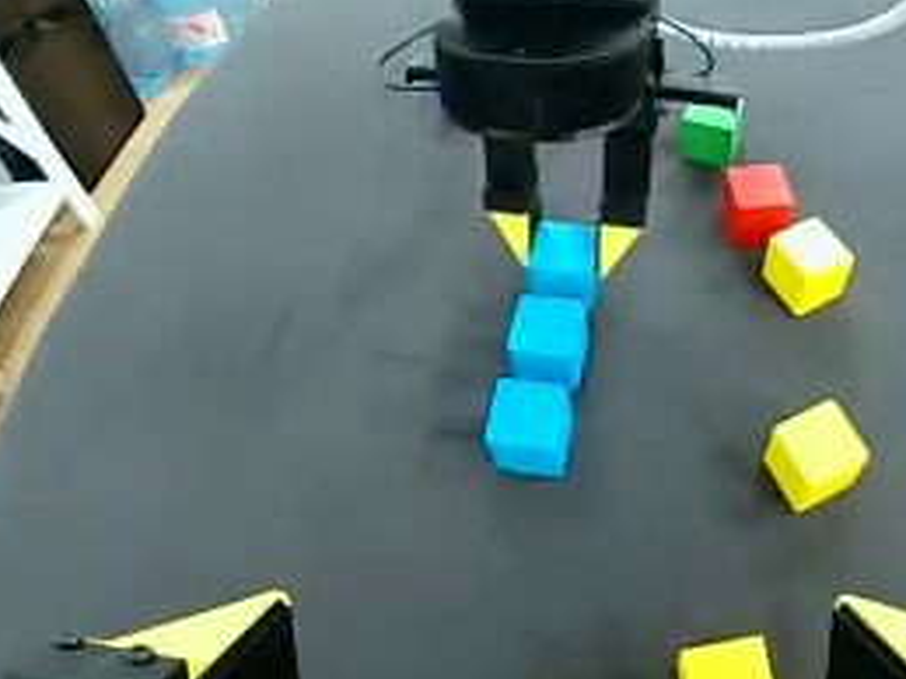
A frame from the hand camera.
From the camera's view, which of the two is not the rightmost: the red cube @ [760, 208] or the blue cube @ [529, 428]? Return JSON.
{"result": "the blue cube"}

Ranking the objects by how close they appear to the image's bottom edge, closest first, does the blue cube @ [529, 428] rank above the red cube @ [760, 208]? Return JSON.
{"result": "yes"}

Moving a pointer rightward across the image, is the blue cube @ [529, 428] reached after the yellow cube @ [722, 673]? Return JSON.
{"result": "no"}

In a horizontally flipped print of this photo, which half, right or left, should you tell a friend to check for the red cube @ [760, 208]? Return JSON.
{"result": "left"}

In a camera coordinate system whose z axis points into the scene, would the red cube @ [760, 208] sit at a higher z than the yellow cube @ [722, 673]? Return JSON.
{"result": "yes"}

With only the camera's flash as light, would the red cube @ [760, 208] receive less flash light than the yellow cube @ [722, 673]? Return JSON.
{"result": "yes"}

